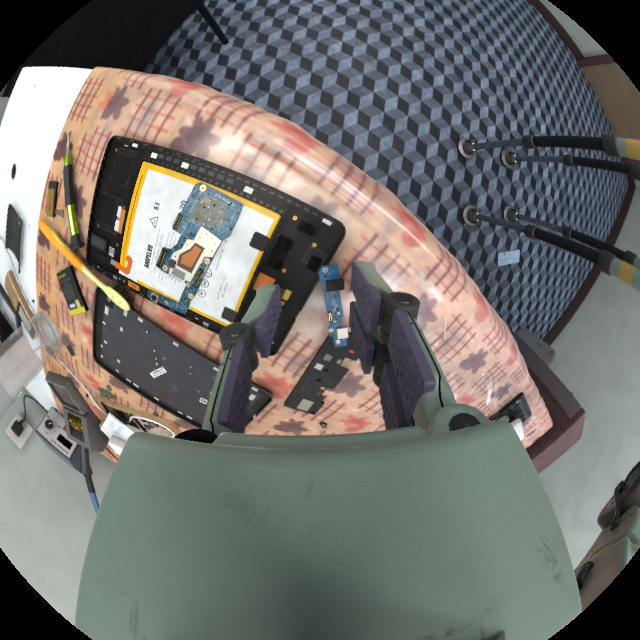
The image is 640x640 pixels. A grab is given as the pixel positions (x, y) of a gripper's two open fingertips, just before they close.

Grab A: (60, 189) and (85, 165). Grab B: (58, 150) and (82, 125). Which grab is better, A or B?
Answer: A

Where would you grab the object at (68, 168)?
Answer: [[62, 200], [84, 182]]

